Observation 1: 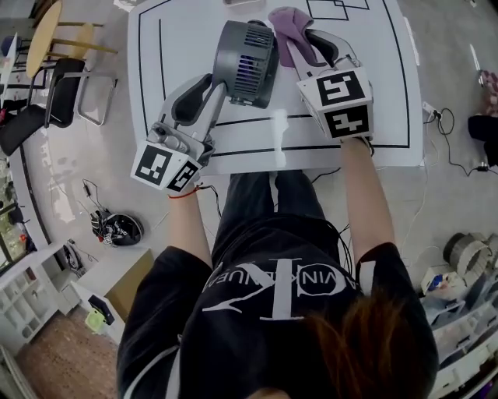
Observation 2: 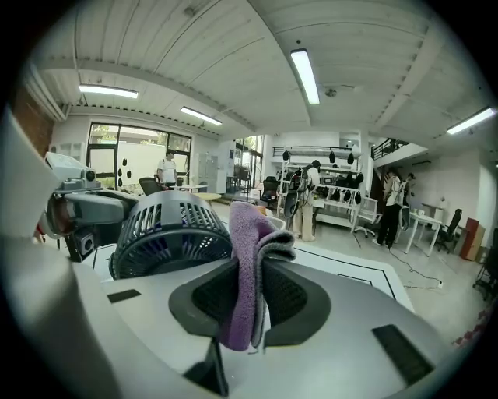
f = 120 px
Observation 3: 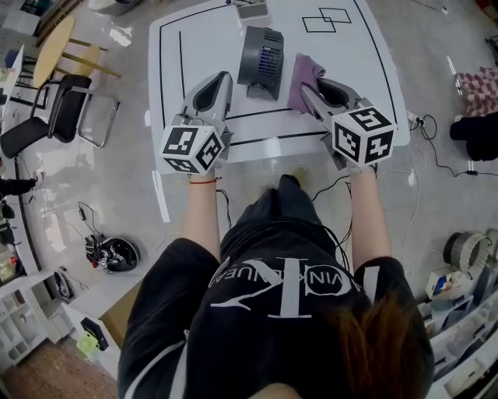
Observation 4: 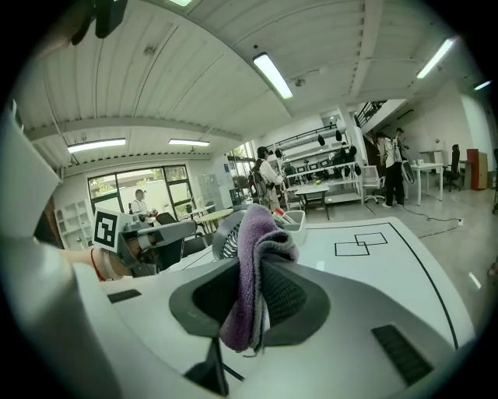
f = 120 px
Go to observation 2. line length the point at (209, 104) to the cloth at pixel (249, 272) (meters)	3.4
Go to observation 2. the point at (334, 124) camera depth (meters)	2.5
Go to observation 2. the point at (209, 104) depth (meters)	2.3
